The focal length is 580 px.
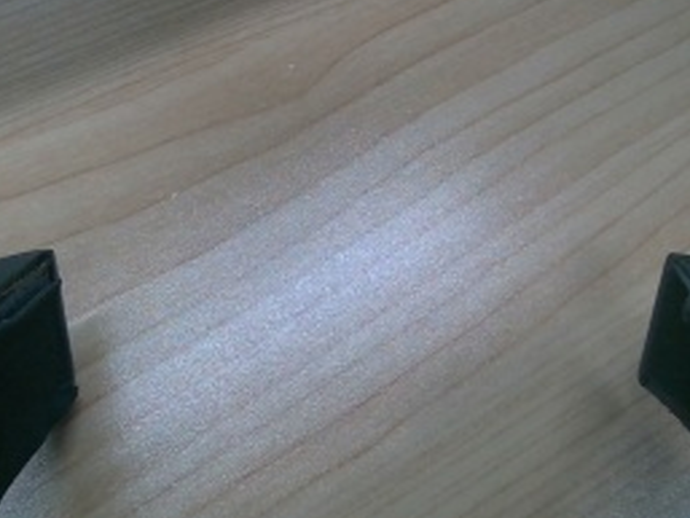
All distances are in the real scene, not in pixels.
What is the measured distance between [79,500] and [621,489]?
0.09 metres

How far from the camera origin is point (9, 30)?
0.12 m

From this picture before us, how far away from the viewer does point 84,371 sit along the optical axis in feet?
0.31

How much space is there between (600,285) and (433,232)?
3.4 cm

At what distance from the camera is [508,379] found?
10.4 centimetres

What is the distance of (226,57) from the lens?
0.13 meters

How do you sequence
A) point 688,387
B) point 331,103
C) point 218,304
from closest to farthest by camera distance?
point 688,387, point 218,304, point 331,103

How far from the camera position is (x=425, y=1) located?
0.14 metres

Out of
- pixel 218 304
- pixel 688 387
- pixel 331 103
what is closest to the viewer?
pixel 688 387

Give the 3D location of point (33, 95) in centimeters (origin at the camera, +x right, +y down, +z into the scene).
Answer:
(-6.5, -3.4, 11.8)

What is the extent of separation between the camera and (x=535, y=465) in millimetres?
98

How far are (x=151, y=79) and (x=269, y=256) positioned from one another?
0.161 ft

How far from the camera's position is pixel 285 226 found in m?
0.11

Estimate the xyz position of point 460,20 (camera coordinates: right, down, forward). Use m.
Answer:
(0.027, -0.057, 0.141)

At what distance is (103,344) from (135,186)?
0.03 m

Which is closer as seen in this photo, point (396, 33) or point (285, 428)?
point (285, 428)

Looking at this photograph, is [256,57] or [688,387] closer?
[688,387]

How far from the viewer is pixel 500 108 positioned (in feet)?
0.43

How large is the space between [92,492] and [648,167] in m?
0.13

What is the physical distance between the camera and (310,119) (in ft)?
0.41

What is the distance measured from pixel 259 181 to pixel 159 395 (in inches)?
1.80

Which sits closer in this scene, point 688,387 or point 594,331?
point 688,387

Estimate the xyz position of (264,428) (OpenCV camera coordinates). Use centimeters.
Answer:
(-1.3, 2.8, 9.5)
